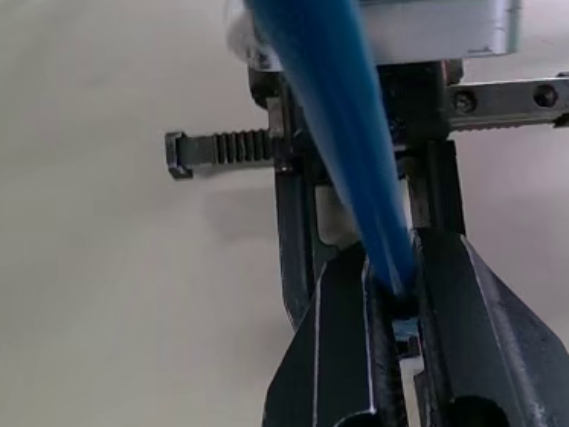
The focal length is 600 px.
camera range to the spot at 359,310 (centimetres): 7.5
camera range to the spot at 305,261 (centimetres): 14.5
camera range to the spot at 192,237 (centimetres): 20.8
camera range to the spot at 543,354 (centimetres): 6.5
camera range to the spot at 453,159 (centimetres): 14.5
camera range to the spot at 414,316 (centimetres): 8.4
